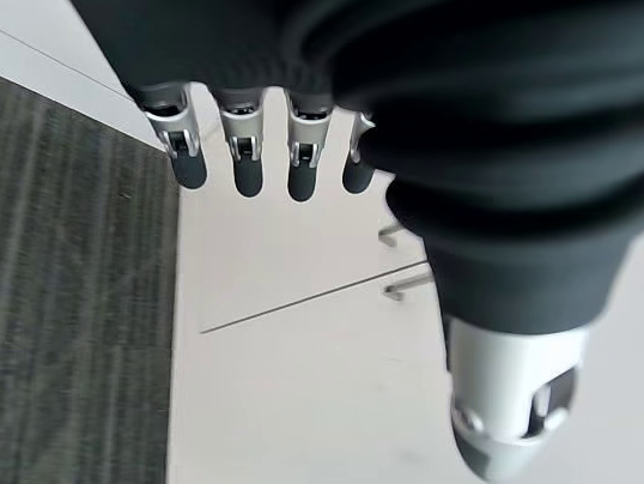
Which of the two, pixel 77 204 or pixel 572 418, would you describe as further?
pixel 77 204

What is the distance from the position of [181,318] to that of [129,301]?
0.313ft

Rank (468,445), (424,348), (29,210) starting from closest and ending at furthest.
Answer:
(468,445)
(424,348)
(29,210)

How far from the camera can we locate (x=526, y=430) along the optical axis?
2.75 inches

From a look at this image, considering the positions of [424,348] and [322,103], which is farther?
[424,348]

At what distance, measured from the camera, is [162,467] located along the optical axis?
0.573 metres

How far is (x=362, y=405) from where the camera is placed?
1.239 feet

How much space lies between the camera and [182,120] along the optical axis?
13.3 cm

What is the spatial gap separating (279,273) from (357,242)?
0.139 meters

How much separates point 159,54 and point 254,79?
0.061 ft

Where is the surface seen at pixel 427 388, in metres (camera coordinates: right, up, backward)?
(0.098, -0.136, -0.337)

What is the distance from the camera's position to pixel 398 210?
69 millimetres

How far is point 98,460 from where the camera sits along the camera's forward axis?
1.684 feet

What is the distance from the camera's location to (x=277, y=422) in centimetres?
45.1

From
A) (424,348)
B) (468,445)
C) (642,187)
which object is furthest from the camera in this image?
(424,348)

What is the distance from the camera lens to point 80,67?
639 millimetres

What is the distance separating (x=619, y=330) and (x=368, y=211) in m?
0.257

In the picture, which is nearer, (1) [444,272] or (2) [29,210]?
(1) [444,272]

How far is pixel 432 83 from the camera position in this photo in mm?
51

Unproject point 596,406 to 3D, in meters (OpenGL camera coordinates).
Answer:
(0.191, -0.115, -0.255)

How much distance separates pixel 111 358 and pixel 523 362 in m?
0.661

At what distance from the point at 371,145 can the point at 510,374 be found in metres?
0.047

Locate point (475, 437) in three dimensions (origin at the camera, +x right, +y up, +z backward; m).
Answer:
(0.032, -0.040, -0.074)
